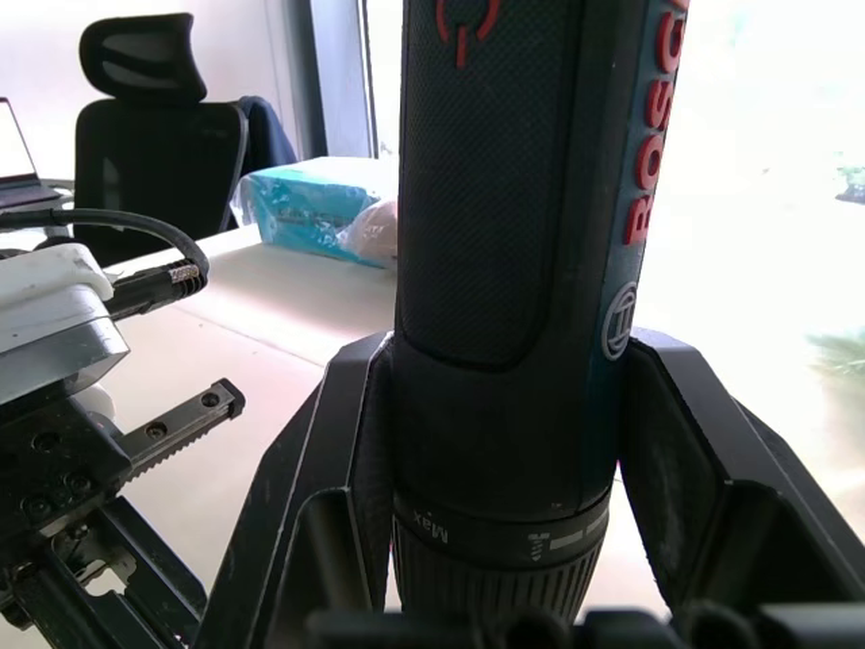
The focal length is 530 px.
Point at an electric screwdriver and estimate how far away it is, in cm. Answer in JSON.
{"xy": [535, 100], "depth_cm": 5.9}
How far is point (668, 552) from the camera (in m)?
0.07
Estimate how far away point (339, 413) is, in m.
0.07
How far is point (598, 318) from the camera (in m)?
0.07
